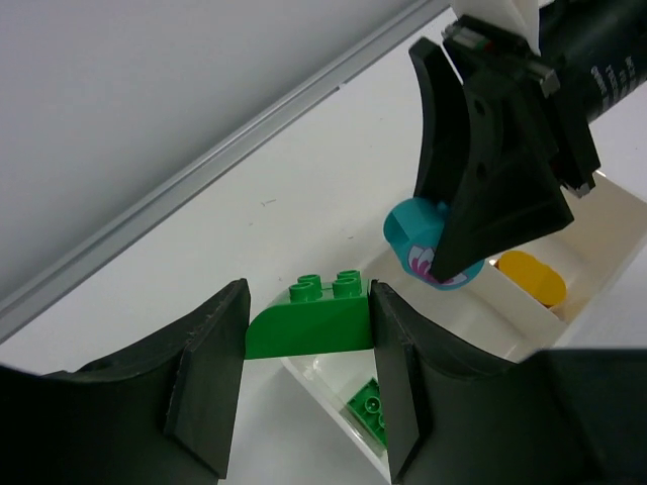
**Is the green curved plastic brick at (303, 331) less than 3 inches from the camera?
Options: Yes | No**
No

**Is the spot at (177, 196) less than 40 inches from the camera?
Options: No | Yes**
Yes

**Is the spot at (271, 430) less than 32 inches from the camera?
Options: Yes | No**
Yes

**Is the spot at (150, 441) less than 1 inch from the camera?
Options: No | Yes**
No

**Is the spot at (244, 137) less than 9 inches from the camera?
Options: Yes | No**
No

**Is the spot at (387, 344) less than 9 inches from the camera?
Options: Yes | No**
Yes

